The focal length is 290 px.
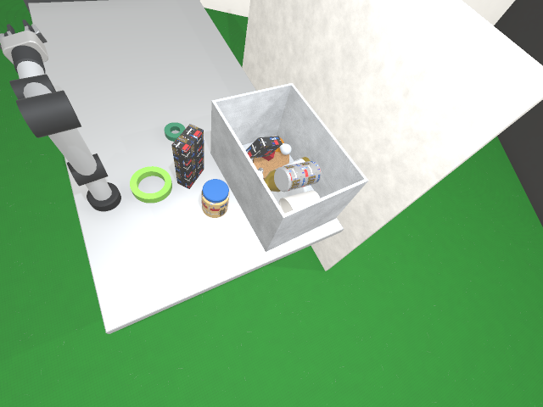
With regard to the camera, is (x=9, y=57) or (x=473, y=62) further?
(x=473, y=62)

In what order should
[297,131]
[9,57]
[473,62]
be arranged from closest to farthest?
[9,57], [473,62], [297,131]

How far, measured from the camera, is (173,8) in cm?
130.2

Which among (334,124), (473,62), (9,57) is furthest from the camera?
(334,124)

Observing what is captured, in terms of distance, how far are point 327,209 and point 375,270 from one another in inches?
48.86

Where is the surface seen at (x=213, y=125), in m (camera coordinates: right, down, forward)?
(-0.167, -0.223, 0.820)

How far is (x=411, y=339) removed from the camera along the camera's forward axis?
64.57 inches

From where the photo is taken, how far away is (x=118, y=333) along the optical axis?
137.6 centimetres

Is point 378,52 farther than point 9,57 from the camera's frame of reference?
Yes

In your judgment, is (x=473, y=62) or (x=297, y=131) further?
(x=297, y=131)

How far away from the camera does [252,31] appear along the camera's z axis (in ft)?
5.328

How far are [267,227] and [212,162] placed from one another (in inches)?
13.10

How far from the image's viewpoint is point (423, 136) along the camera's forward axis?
35.14 inches

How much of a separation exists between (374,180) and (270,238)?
601 mm

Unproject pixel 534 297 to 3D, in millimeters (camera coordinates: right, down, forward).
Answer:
(1787, 638, 1946)

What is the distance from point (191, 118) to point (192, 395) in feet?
4.021

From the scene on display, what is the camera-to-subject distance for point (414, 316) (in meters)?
1.711

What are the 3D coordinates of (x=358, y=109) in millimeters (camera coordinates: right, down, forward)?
(334, -360, 1098)

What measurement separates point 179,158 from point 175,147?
4.3 centimetres

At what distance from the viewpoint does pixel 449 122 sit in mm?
810

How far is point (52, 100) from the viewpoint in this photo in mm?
439

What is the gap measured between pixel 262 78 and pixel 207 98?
29.01 inches

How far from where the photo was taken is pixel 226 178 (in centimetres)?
89.4
